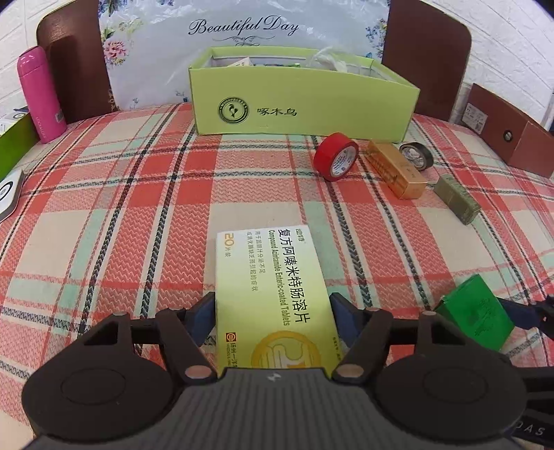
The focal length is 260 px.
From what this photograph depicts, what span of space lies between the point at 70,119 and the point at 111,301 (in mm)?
464

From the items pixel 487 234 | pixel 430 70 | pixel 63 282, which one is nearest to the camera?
pixel 63 282

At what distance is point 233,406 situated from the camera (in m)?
0.049

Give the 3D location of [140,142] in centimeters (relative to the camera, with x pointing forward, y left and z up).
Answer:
(28.5, 17.2, 11.8)

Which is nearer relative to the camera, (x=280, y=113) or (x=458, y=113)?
(x=280, y=113)

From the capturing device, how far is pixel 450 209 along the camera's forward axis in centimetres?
24.5

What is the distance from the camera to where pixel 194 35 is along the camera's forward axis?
0.305m

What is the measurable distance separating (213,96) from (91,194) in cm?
17.2

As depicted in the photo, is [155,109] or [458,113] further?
[458,113]

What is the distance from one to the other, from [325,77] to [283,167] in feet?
0.382

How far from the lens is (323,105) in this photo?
0.272 m

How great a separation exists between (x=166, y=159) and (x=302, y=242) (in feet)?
0.621

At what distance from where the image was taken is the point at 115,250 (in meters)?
0.183

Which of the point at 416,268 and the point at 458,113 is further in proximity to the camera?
the point at 458,113

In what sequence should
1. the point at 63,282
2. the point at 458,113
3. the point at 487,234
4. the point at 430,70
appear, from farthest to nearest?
the point at 458,113 > the point at 430,70 > the point at 487,234 > the point at 63,282

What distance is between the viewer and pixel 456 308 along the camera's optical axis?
0.141 m

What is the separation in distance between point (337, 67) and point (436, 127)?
0.692 ft

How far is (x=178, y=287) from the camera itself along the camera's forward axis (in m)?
0.169

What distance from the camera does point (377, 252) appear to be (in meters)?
0.197

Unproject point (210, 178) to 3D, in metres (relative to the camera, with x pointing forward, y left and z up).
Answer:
(0.244, 0.062, 0.055)

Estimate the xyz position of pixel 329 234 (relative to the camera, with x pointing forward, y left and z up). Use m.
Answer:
(0.207, -0.046, 0.000)

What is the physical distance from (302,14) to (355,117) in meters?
0.211

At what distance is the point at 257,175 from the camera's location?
0.249 meters
